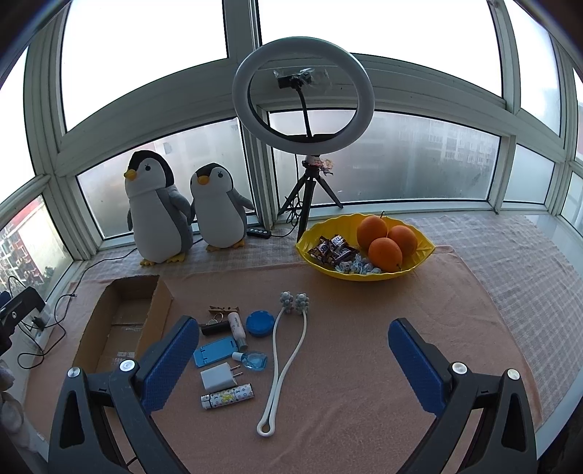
what depth is point (306, 138) at
Answer in cm. Number only. 41.5
Does the gap between the lens and point (364, 290) exceed 21 centimetres? Yes
how far away is the pink cloth at (364, 350) from the camera in this shot
Answer in cm. Number only. 32.2
Report the depth value at point (460, 177). Answer in cm. Number only. 60.8
Length of the straight line joining the pink cloth at (364, 350) and point (460, 177)? Answer in cm. Number only. 70.5
Point (163, 366) is how far from the camera? Answer in cm. Number only. 7.0
Depth check: is point (423, 140) in front of point (128, 345) from the camera's point of view? No
